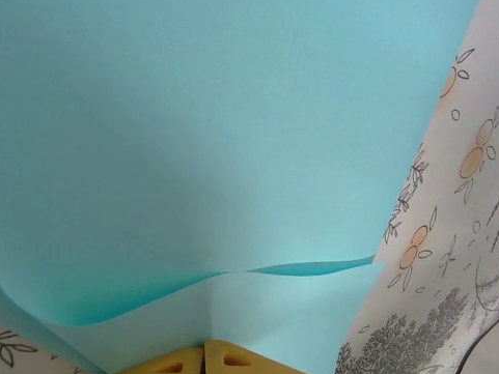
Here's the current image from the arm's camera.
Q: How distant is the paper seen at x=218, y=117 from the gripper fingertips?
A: 5.6 cm.
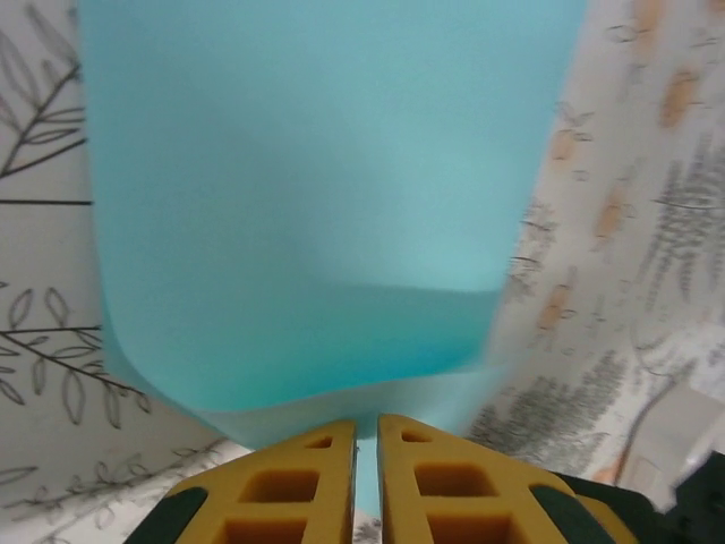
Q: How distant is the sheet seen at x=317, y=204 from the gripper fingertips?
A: 4.9 cm.
